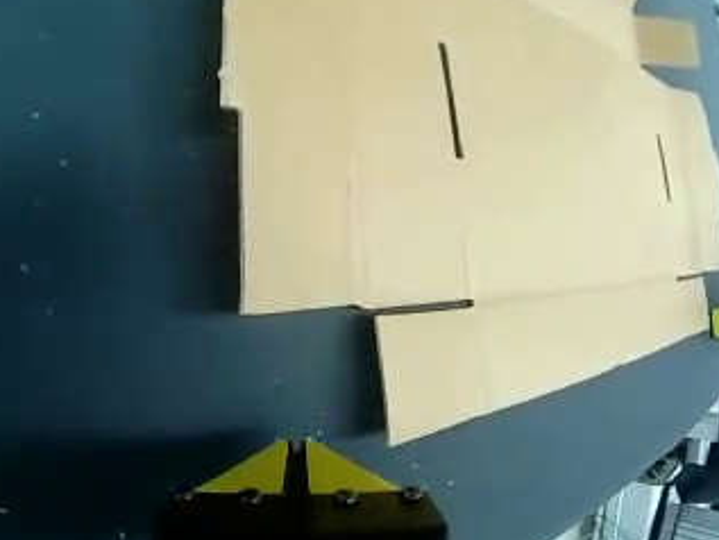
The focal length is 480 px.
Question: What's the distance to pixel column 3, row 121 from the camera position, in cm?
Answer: 8.6

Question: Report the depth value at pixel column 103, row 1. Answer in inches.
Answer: 3.9

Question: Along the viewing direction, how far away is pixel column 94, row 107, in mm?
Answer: 98

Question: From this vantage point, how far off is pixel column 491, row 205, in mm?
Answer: 165

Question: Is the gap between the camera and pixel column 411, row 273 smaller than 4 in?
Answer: no

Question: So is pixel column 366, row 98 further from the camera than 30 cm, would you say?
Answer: no

